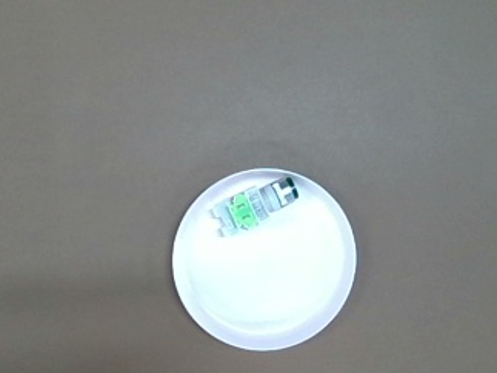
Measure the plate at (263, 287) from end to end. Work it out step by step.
Actual size ≈ 18.4 cm
Endpoints: (173, 259), (356, 259)
Apparent size = 356 − 173 = 183 px
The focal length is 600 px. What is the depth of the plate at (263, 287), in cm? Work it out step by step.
Distance from the camera = focal length × actual size ÷ apparent size = 600 × 18.4 ÷ 183 = 60.3 cm
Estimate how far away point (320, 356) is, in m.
0.63
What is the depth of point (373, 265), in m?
0.61
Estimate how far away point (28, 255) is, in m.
0.62
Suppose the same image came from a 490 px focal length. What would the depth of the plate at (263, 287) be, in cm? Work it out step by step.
Distance from the camera = focal length × actual size ÷ apparent size = 490 × 18.4 ÷ 183 = 49.3 cm
